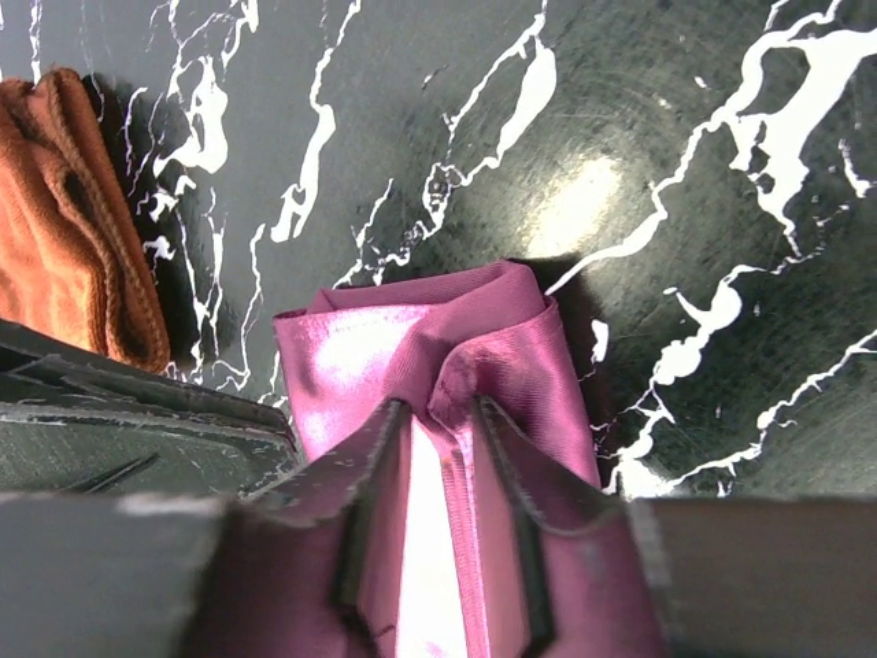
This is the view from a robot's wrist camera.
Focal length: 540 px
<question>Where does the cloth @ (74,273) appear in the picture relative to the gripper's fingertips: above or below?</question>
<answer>Above</answer>
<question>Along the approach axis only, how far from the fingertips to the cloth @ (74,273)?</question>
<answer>Roughly 3.4 inches</answer>
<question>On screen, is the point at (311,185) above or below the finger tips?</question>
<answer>Above</answer>
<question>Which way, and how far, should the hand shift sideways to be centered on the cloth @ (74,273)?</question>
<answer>6.2 inches left</answer>
